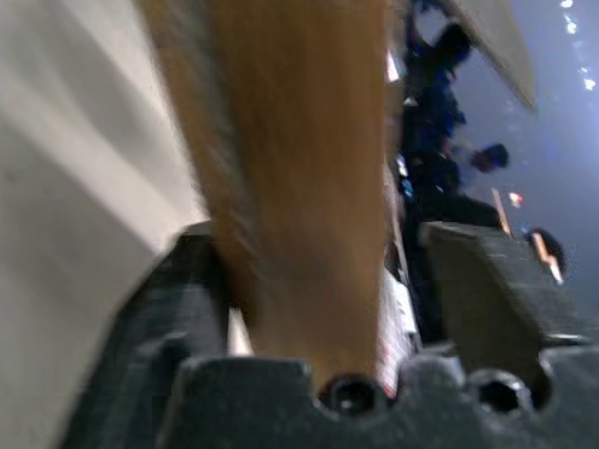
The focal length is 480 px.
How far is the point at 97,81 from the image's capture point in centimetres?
21.0

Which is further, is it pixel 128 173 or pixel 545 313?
pixel 128 173

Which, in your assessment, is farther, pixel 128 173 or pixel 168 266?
pixel 128 173

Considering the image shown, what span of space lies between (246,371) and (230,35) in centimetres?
4.9

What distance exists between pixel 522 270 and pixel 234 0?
62mm

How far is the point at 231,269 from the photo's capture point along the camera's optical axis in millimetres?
86

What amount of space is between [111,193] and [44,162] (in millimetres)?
30

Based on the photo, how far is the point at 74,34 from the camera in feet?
0.68

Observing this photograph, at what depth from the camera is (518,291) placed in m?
0.07

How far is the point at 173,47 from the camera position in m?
0.07

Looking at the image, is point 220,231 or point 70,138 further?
point 70,138

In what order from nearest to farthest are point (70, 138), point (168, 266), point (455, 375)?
point (455, 375)
point (168, 266)
point (70, 138)

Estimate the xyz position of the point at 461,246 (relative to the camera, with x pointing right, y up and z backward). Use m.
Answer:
(0.031, -0.004, -0.089)

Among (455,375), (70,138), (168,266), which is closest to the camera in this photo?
(455,375)

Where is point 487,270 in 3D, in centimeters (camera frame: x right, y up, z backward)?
(3.1, -0.8, -7.9)

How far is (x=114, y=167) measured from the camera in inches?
7.81

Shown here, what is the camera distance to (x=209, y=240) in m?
0.09

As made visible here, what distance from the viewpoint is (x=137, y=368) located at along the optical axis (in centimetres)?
6.9

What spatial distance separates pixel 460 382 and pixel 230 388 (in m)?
0.03

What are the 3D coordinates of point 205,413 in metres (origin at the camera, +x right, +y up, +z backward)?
(-0.011, -0.023, -0.057)

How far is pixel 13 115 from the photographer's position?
0.16 m
